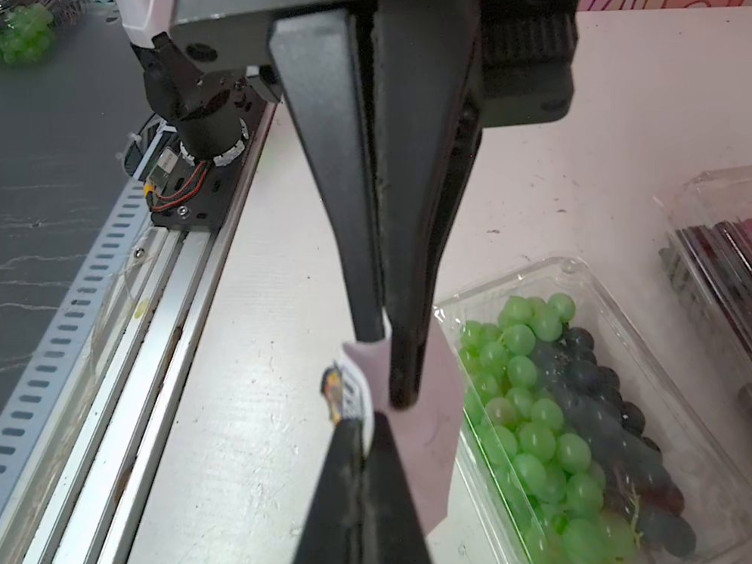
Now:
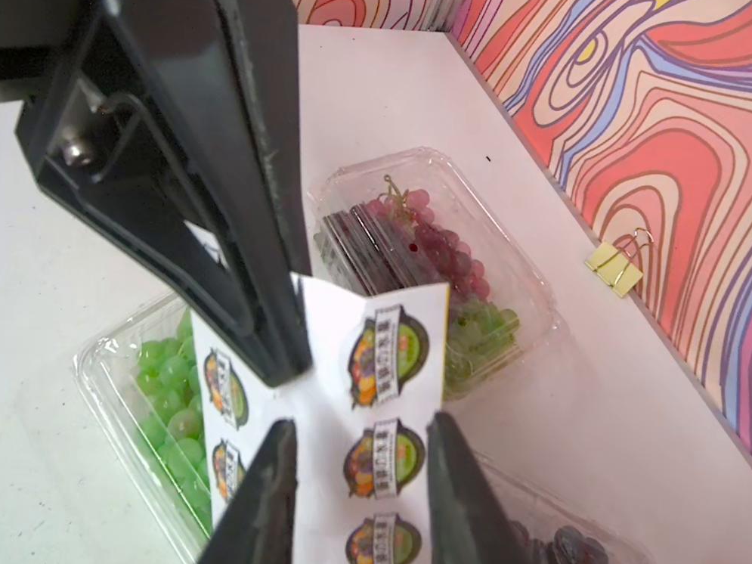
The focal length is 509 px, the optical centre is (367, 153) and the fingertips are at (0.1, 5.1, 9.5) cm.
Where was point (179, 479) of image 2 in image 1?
[494, 464]
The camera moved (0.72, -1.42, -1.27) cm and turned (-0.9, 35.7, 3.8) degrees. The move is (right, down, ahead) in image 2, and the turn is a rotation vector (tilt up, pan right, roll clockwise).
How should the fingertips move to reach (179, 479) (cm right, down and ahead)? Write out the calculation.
In image 1: (494, 464)
Lens distortion: small, but non-square pixels can throw off triangulation
Estimated depth ≈ 28.4 cm
Right of the camera ≈ -10.4 cm
Down from the camera ≈ 17.0 cm
From the fingertips = (right, down, depth) − fingertips = (-10.4, 17.0, 28.4) − (0.1, 5.1, 9.5) = (-10.5, 11.9, 18.9) cm
Between the fingers? no
